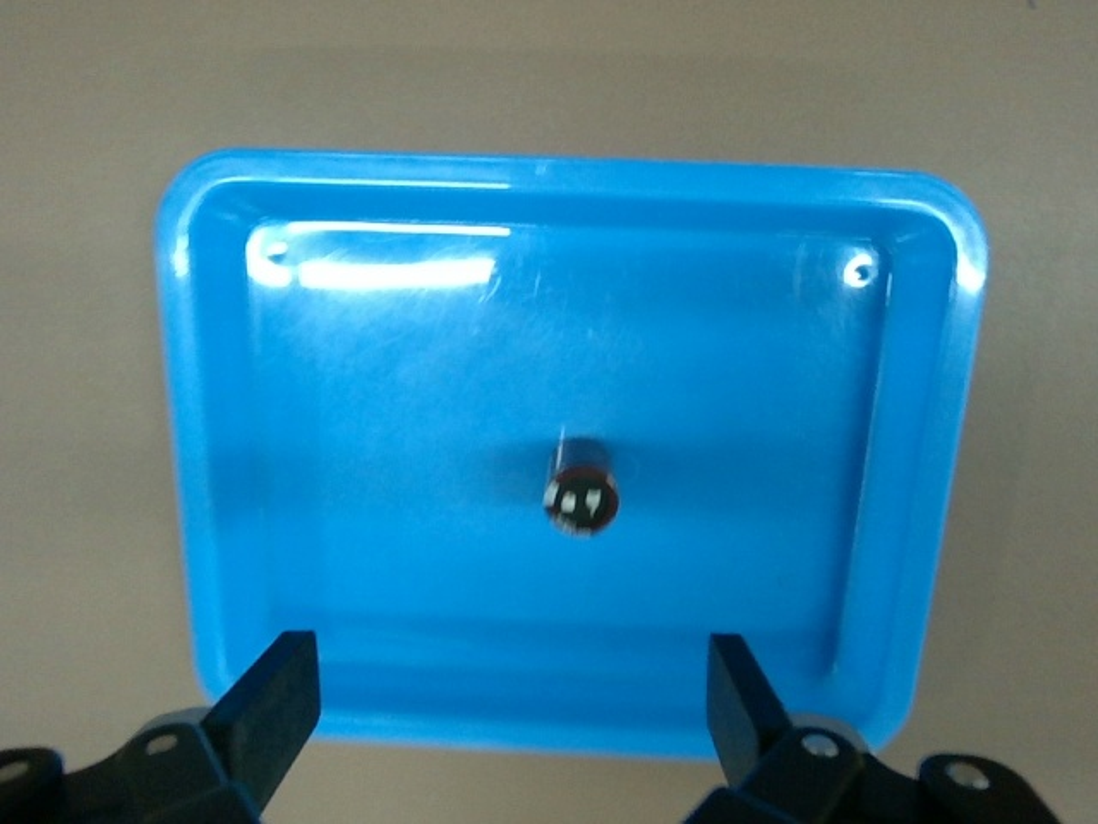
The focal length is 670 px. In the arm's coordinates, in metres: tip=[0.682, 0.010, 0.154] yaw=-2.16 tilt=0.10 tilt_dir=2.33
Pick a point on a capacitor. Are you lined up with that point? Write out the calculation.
Capacitor: pixel (580, 488)
Going straight down, the gripper lands at: (539, 491)
Offset right in the image ≈ 0.019 m
Offset up in the image ≈ 0.015 m
Image right, in the arm's axes = (cos(yaw), sin(yaw)) = (cos(-2.16), sin(-2.16)) = (-0.556, -0.831)
Image up, in the arm's axes = (-sin(yaw), cos(yaw)) = (0.831, -0.556)
Move = offset right * image right + offset up * image up = 0.019 * (-0.556, -0.831) + 0.015 * (0.831, -0.556) = (0.002, -0.024) m
New position = tip + move = (0.682, 0.010) + (0.002, -0.024) = (0.684, -0.014) m
Distance to move = sqrt(0.002^2 + (-0.024)^2) = 0.024 m
Lined up (within 0.02 m)? 0.024 >= 0.02, so no
